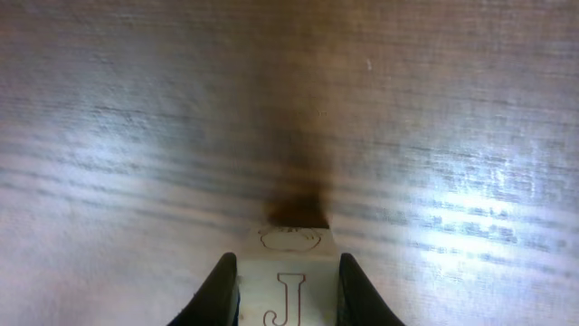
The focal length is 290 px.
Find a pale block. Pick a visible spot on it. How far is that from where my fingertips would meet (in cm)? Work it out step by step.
Where the fingertips would meet: pixel (286, 269), depth ≈ 9.5 cm
Pale block: pixel (288, 259), depth ≈ 7.6 cm
Ahead = object depth - fingertip depth = 7.6 - 9.5 = -1.9 cm
Right of the fingertips ≈ 0.1 cm
Down from the fingertips ≈ -1.0 cm
Straight-line distance = √(ahead² + right² + down²) = √((-1.9)² + 0.1² + (-1.0)²) = 2.1 cm
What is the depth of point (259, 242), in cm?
8.5
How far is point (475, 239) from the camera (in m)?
0.10
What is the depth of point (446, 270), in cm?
11.4
